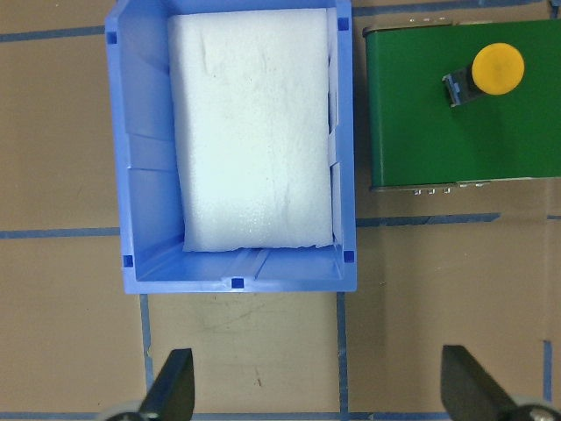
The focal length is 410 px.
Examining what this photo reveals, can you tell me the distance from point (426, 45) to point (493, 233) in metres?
0.226

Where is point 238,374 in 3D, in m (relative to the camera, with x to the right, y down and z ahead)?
(-0.054, 0.198, 0.498)

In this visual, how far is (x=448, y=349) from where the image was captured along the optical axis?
5.52 inches

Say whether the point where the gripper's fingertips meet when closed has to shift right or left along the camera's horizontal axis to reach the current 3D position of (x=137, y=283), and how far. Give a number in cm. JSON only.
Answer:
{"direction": "left", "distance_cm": 13.8}

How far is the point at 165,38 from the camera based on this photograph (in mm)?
433

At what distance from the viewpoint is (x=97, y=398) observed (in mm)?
512

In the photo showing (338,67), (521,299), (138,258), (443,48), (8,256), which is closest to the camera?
(338,67)

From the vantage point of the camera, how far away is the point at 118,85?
0.339m

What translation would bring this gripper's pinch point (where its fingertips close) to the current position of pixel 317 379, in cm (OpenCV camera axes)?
(3.0, 14.5, 33.2)

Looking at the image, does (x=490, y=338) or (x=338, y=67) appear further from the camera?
(x=490, y=338)

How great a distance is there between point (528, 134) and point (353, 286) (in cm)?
22.4

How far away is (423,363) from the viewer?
483 millimetres

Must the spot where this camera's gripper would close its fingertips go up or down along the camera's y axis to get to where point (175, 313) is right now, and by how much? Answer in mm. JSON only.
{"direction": "down", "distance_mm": 66}

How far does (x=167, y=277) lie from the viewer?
0.362 m

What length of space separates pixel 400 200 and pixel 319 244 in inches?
4.31

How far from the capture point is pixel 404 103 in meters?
0.389

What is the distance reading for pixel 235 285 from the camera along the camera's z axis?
344 millimetres

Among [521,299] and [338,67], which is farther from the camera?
[521,299]

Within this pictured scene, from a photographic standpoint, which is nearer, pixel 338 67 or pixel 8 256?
pixel 338 67

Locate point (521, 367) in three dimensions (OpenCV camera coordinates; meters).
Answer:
(0.281, 0.183, 0.476)

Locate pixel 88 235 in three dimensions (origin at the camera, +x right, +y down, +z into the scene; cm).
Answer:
(-23.6, 2.8, 49.5)

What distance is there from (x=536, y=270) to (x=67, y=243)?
0.558m

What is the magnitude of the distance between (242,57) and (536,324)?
450 mm

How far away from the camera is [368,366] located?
0.487m

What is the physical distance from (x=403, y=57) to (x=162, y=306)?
15.22 inches

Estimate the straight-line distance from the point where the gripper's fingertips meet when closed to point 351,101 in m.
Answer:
0.226

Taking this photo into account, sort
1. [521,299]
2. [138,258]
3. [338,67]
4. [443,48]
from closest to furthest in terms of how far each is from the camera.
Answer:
[338,67] < [138,258] < [443,48] < [521,299]
